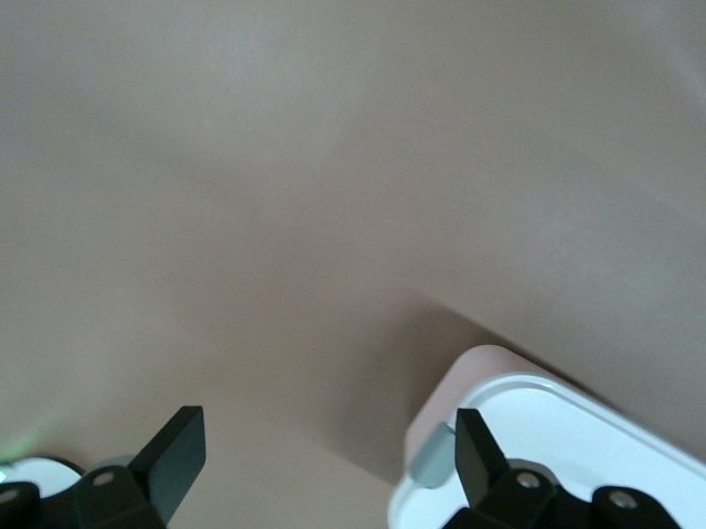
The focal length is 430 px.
3D distance between the spot at pixel (50, 393) and the spot at pixel (164, 401) (inches) = 6.5
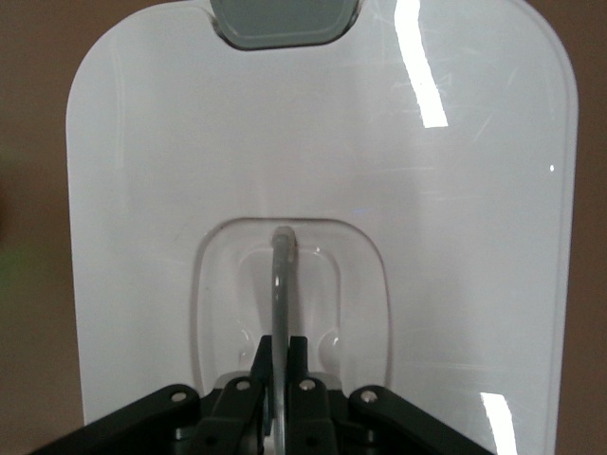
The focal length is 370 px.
3D distance between the spot at pixel (251, 169) and the spot at pixel (124, 400) (inches) = 5.5
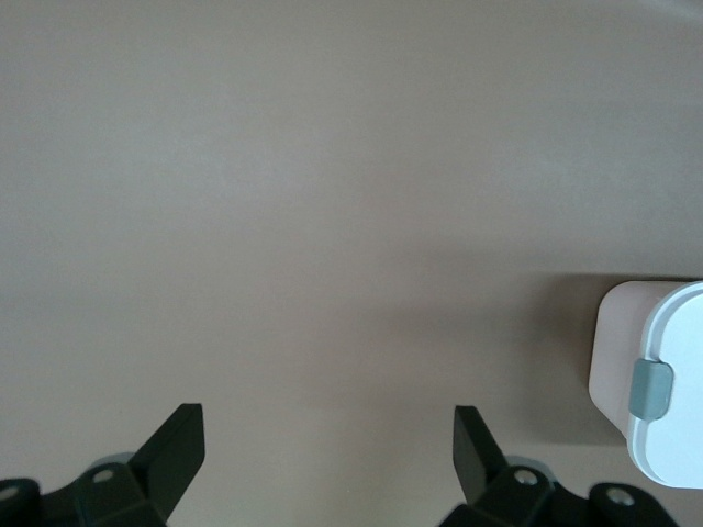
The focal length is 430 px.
3D distance between the spot at pixel (152, 422) and the spot at pixel (484, 365) (inches) = 19.4
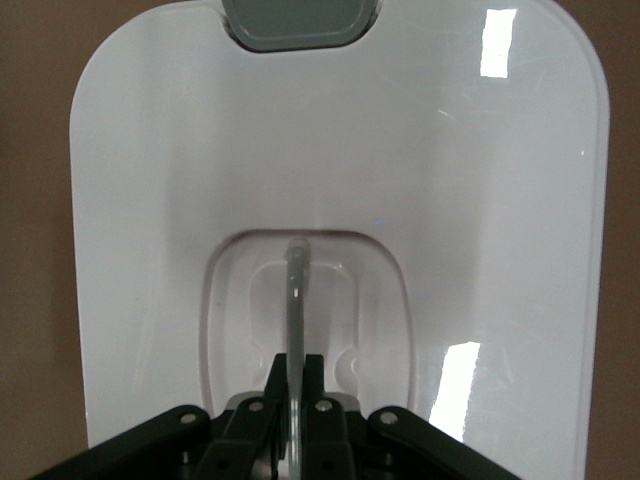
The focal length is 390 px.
3D distance between the spot at pixel (490, 39) and the spot at pixel (205, 237) (inches) = 5.9
